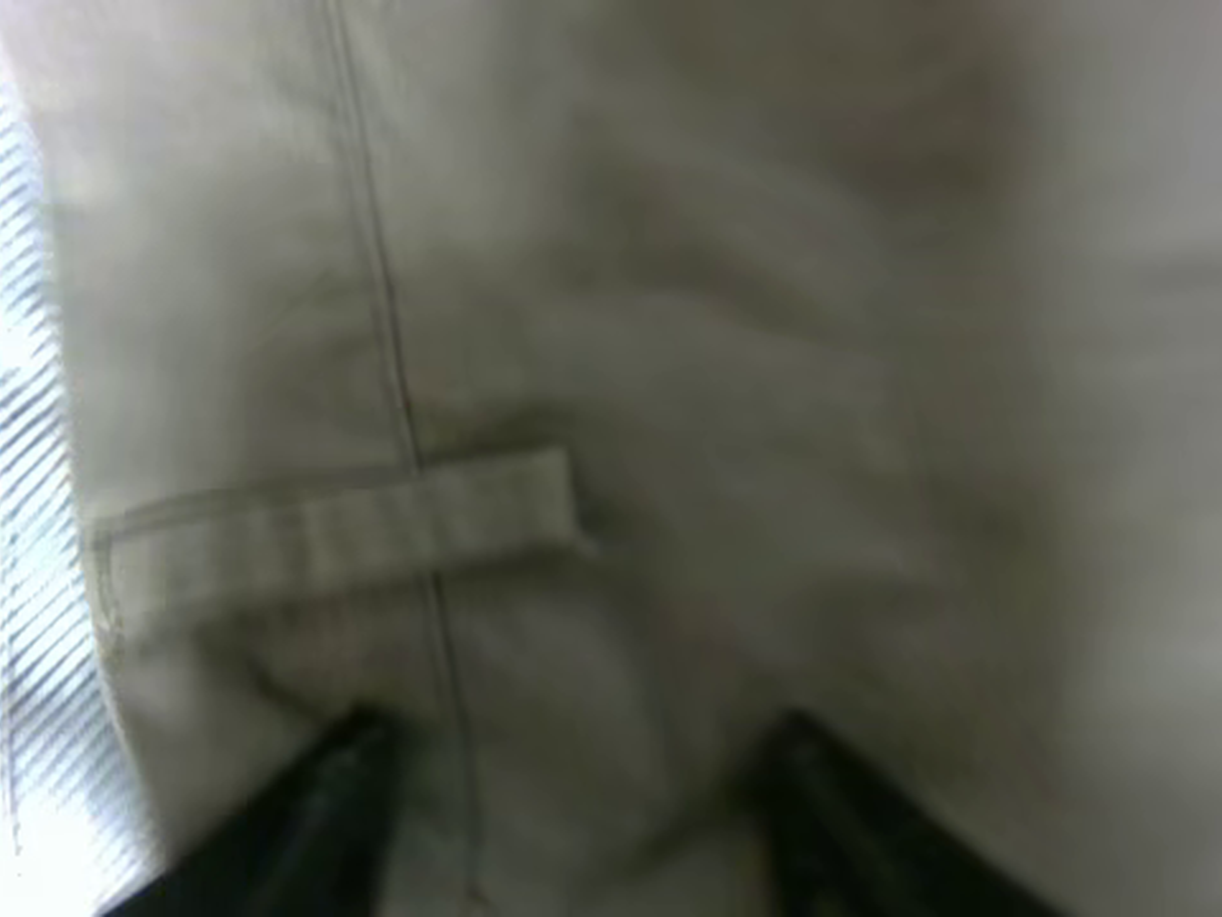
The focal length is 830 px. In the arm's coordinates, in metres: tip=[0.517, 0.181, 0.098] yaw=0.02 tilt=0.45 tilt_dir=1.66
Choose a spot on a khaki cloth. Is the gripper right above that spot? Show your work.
Khaki cloth: at (716, 360)
Where the gripper would land: (572, 752)
Error right in the image ≈ 0.016 m
Error up in the image ≈ 0.046 m
Image right, in the arm's axes = (cos(yaw), sin(yaw)) = (cos(0.02), sin(0.02)) = (1.000, 0.020)
Image up, in the arm's axes = (-sin(yaw), cos(yaw)) = (-0.020, 1.000)
Move = error right × image right + error up × image up = 0.016 × (1.000, 0.020) + 0.046 × (-0.020, 1.000) = (0.015, 0.046) m
New position = tip + move = (0.517, 0.181) + (0.015, 0.046) = (0.532, 0.227) m
Distance to move = √(0.015² + 0.046²) = 0.048 m
Lined up (within 0.02 m)? 0.048 ≥ 0.02, so no
